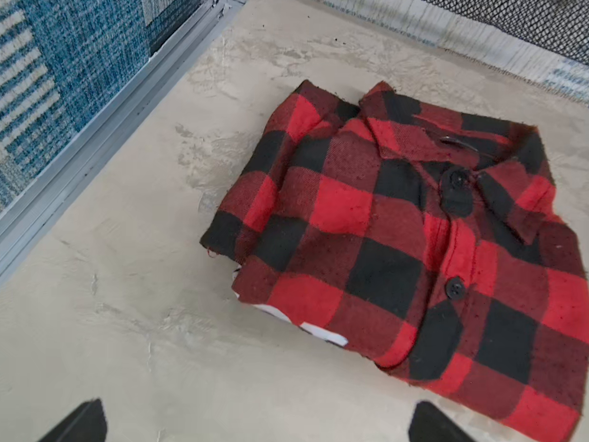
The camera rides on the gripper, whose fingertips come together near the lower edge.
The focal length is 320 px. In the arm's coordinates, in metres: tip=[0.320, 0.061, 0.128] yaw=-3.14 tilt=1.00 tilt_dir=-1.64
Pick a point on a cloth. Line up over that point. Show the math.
Cloth: pixel (389, 228)
Spot straight below the gripper: (232, 429)
Offset right in the picture ≈ 0.096 m
Offset up in the picture ≈ 0.106 m
Picture right, in the arm's axes = (cos(yaw), sin(yaw)) = (cos(-3.14), sin(-3.14)) = (-1.000, -0.002)
Picture up, in the arm's axes = (-sin(yaw), cos(yaw)) = (0.002, -1.000)
Move = offset right × picture right + offset up × picture up = 0.096 × (-1.000, -0.002) + 0.106 × (0.002, -1.000) = (-0.096, -0.106) m
New position = tip + move = (0.320, 0.061) + (-0.096, -0.106) = (0.224, -0.045) m
Distance to move = √((-0.096)² + (-0.106)²) = 0.143 m
Lined up already (within 0.02 m)? 0.143 ≥ 0.02, so no
